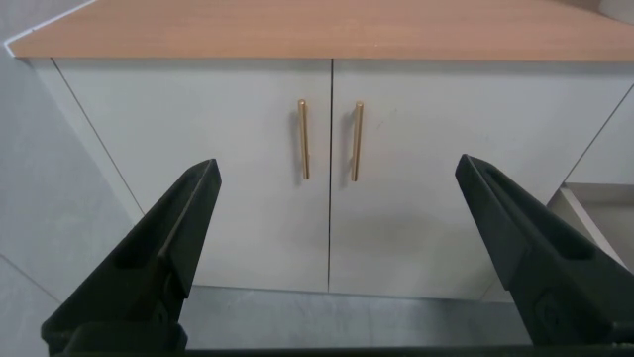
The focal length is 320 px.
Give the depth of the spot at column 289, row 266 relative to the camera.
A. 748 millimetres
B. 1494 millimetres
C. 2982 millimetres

A

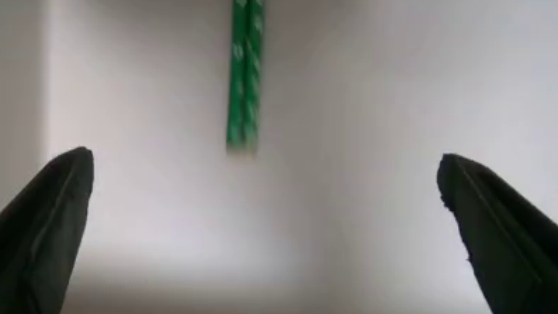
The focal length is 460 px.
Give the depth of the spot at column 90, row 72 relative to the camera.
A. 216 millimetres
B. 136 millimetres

A

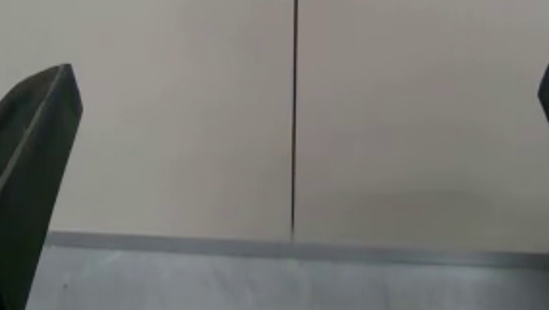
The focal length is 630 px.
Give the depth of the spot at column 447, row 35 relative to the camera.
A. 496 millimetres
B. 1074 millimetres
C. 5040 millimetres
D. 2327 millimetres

A

